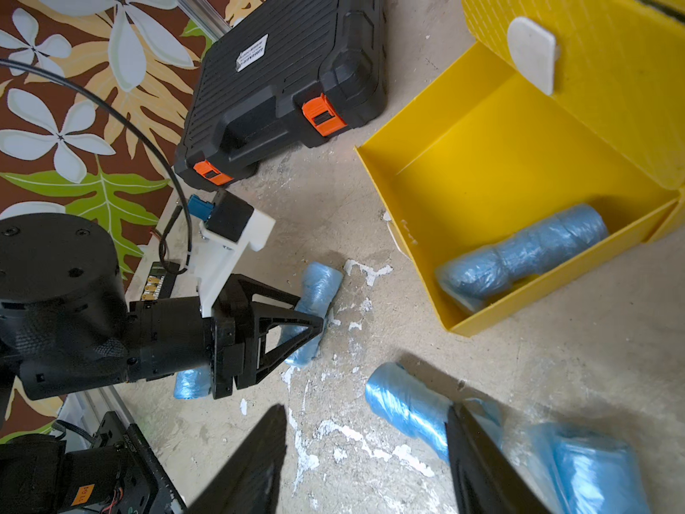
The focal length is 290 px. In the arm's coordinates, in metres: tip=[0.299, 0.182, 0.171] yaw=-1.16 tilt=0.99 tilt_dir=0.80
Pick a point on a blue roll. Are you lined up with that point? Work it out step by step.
Blue roll: pixel (484, 272)
Spot straight below the gripper: (471, 405)
Offset right in the picture ≈ 0.030 m
Offset up in the picture ≈ 0.083 m
Picture right, in the arm's axes = (cos(yaw), sin(yaw)) = (cos(-1.16), sin(-1.16)) = (0.399, -0.917)
Picture up, in the arm's axes = (-sin(yaw), cos(yaw)) = (0.917, 0.399)
Move = offset right × picture right + offset up × picture up = 0.030 × (0.399, -0.917) + 0.083 × (0.917, 0.399) = (0.088, 0.006) m
Target = tip + move = (0.299, 0.182) + (0.088, 0.006) = (0.387, 0.188) m
Length of the move = √(0.088² + 0.006²) = 0.088 m
Lined up (within 0.02 m)? 0.088 ≥ 0.02, so no
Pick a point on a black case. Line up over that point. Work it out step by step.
Black case: pixel (321, 63)
Spot straight below the gripper: (471, 405)
Offset right in the picture ≈ -0.101 m
Offset up in the picture ≈ 0.330 m
Picture right, in the arm's axes = (cos(yaw), sin(yaw)) = (cos(-1.16), sin(-1.16)) = (0.399, -0.917)
Picture up, in the arm's axes = (-sin(yaw), cos(yaw)) = (0.917, 0.399)
Move = offset right × picture right + offset up × picture up = -0.101 × (0.399, -0.917) + 0.330 × (0.917, 0.399) = (0.262, 0.224) m
Target = tip + move = (0.299, 0.182) + (0.262, 0.224) = (0.561, 0.406) m
Length of the move = √(0.262² + 0.224²) = 0.345 m
Lined up before the move (within 0.02 m)? 0.345 ≥ 0.02, so no
